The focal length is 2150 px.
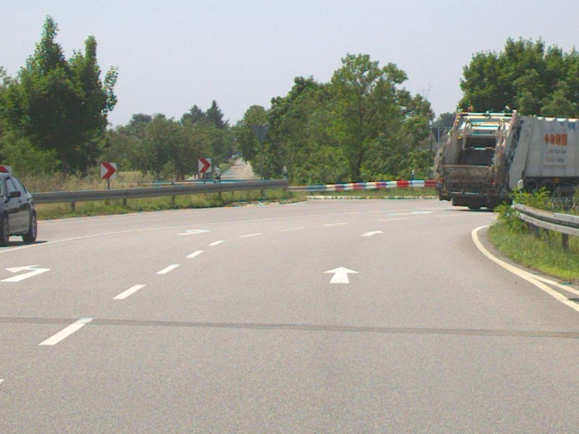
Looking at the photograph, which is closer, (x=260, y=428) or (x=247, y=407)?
(x=260, y=428)

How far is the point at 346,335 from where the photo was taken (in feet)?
60.9

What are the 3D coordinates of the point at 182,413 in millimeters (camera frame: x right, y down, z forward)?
(-626, 1147, 12679)

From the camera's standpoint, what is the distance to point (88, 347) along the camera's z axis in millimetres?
17223

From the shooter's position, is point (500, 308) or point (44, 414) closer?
point (44, 414)

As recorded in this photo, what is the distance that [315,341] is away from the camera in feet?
58.5

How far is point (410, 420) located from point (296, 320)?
787cm

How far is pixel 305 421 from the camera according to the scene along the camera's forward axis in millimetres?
12421

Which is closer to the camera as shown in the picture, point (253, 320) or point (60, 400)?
point (60, 400)

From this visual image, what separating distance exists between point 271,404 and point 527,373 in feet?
9.12

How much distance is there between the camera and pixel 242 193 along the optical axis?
7683 centimetres

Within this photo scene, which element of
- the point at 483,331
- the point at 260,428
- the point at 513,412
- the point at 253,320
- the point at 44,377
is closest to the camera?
the point at 260,428

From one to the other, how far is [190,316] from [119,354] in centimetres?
411

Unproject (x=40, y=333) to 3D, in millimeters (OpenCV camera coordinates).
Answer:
(-2144, 998, 18647)

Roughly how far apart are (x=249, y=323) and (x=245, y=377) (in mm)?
4918

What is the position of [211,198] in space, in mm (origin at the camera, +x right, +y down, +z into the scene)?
(-2640, -638, 73362)

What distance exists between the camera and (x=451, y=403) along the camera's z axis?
1336 cm

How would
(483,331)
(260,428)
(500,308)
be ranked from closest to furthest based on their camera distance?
1. (260,428)
2. (483,331)
3. (500,308)

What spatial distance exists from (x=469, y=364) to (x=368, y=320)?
4484 mm

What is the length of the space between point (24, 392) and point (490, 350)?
4884 mm

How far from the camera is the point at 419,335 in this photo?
1871 centimetres

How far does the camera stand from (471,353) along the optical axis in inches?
670

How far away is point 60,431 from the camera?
11.9 meters
